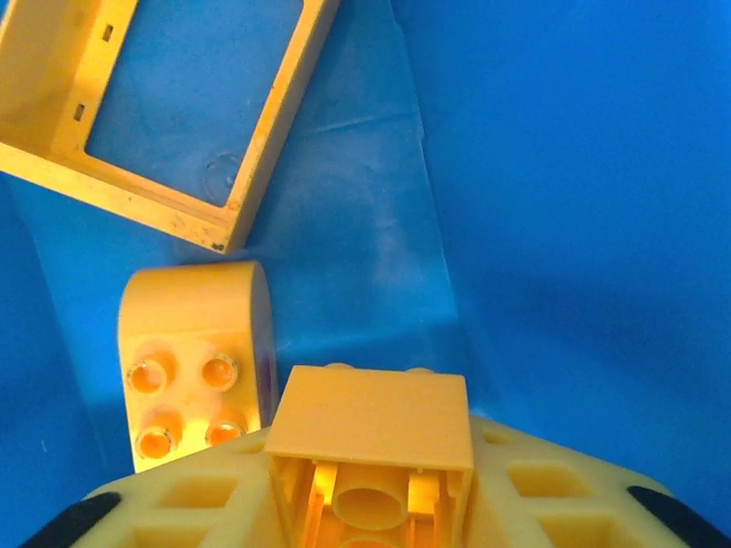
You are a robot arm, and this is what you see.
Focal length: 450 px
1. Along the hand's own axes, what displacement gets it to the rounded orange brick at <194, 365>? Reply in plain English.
Using the gripper's own axes, the move from the fingertips to the rounded orange brick at <194, 365> is 4.3 cm left, 0.6 cm up and 1.9 cm forward.
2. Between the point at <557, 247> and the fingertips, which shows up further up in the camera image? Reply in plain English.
In the camera image, the point at <557, 247> appears further up.
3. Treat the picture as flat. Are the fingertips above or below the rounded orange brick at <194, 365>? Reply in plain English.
In the picture, the fingertips are below the rounded orange brick at <194, 365>.
